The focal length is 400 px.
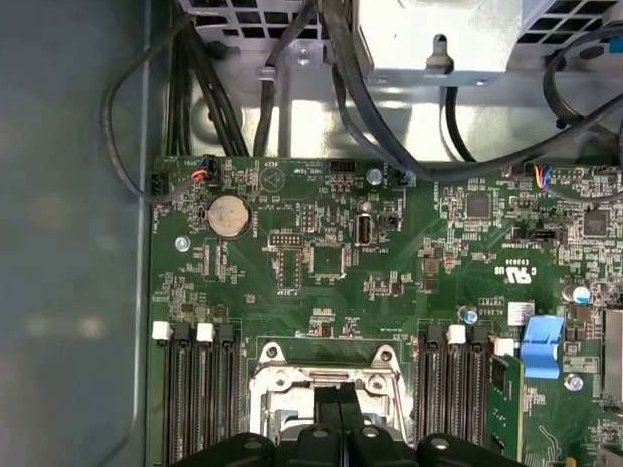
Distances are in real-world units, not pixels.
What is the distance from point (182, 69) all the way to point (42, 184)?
0.380 ft

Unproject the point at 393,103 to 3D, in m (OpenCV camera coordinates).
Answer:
(0.043, -0.069, 0.212)

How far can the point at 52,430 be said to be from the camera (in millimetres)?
132

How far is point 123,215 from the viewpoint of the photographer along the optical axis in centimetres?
17.7

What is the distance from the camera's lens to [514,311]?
0.19 metres

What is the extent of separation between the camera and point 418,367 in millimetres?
193

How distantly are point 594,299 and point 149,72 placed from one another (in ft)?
0.81

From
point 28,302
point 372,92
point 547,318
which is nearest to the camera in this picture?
point 28,302

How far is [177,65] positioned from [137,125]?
4.9cm

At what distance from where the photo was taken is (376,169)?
19.5 centimetres

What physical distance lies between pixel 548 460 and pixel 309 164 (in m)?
0.19

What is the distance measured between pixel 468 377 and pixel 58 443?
6.76 inches

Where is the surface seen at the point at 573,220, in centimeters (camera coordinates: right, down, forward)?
(12.9, -0.6, 19.5)

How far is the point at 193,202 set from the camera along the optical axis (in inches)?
7.83

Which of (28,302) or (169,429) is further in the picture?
(169,429)

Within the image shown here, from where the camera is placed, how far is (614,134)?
19.1 cm

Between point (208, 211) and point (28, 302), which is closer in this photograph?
point (28, 302)

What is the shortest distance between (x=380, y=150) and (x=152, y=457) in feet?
0.60

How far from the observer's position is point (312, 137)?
213 mm

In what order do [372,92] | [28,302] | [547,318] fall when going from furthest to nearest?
[372,92] > [547,318] > [28,302]

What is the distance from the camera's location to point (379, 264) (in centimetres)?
19.6

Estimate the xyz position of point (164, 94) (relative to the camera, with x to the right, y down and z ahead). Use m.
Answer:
(-0.079, -0.074, 0.213)
